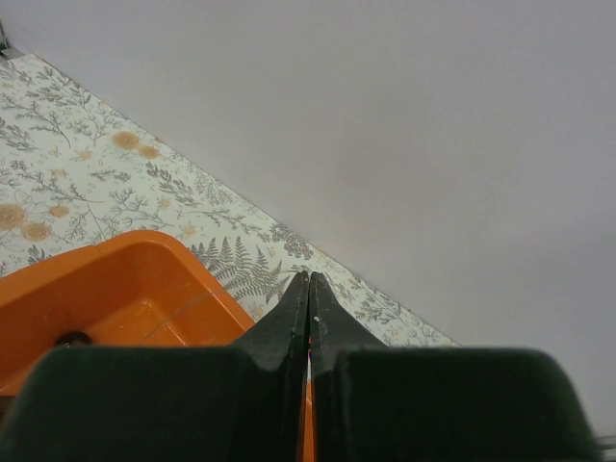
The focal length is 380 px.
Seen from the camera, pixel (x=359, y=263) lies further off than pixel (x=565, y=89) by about 26.1 cm.
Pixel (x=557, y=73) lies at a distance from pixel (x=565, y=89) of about 1.7 cm.
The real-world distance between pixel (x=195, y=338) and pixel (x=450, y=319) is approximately 37.2 cm.
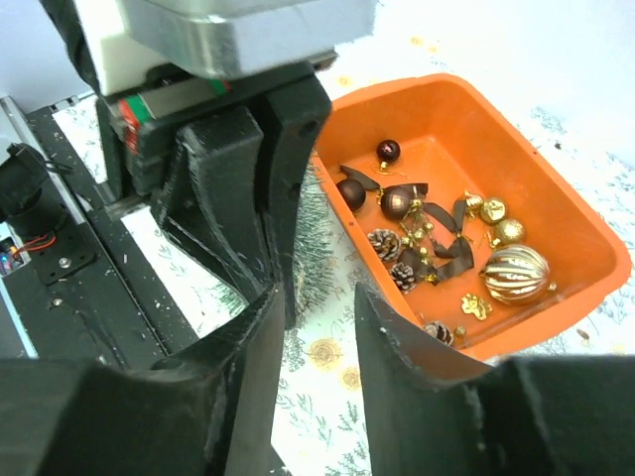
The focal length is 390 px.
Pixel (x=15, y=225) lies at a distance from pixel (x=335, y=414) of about 47.2 cm.
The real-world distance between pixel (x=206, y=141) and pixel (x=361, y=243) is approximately 32.5 cm.
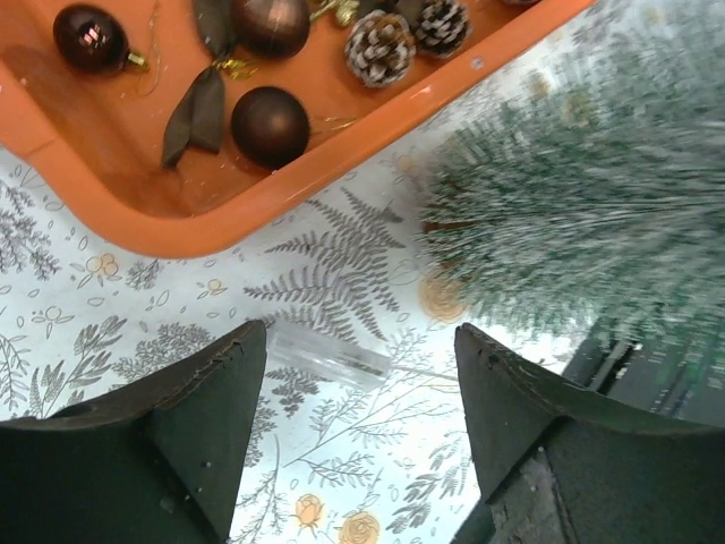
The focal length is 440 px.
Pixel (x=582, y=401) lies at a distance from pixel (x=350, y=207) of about 24.2 cm.
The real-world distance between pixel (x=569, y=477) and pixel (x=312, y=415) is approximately 24.5 cm.
